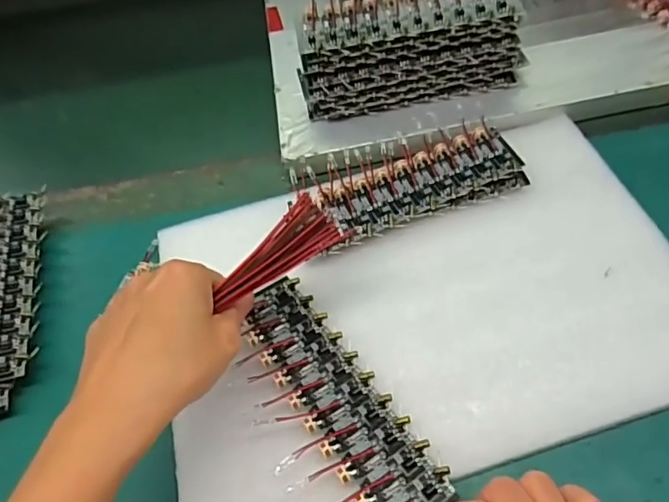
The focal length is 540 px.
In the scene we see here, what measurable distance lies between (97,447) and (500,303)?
226mm

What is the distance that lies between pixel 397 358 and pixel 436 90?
0.22 m

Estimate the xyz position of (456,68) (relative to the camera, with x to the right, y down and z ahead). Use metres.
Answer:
(0.093, -0.139, 0.406)

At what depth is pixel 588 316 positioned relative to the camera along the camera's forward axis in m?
0.31

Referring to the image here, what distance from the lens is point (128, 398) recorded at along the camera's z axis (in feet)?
0.74

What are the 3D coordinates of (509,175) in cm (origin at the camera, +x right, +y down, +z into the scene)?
(12.1, -5.2, 36.6)

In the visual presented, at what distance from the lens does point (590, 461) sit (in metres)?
0.27

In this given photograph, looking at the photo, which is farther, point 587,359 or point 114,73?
point 114,73

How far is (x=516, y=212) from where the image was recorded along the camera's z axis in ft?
1.17

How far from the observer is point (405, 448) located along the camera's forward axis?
0.28m

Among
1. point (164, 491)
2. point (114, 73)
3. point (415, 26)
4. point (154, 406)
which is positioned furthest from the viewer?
point (114, 73)

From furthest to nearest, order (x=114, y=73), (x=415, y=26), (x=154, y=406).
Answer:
(x=114, y=73) → (x=415, y=26) → (x=154, y=406)

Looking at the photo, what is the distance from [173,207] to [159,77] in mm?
252

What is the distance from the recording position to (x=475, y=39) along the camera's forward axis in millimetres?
396

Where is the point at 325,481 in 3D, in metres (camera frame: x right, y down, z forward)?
(-0.004, 0.114, 0.269)

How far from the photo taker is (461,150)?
1.250 feet

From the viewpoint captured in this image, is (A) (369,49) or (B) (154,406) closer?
(B) (154,406)

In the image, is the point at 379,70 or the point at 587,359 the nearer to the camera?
the point at 587,359

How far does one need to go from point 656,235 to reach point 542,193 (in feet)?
0.25

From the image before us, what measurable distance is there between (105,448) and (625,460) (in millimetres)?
247

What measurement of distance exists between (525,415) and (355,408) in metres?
0.09

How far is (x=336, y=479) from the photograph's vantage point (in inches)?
10.60

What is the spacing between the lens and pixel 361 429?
28.5cm
